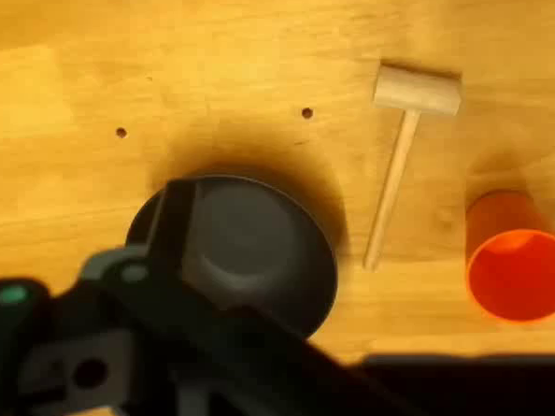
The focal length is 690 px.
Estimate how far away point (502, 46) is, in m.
0.507
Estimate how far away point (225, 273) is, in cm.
61.5
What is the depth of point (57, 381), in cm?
11.1
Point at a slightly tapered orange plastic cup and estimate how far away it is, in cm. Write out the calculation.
Pixel: (520, 283)
Edges: (489, 192), (534, 320)
Size in the image = sqrt((534 - 489)^2 + (320 - 192)^2) = 136 px
Actual size: about 10.0 cm
Depth = focal length * actual size / size in the image = 690 * 10.0 / 136 = 50.7 cm
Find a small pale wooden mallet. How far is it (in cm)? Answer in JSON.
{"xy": [417, 92], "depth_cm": 50.2}
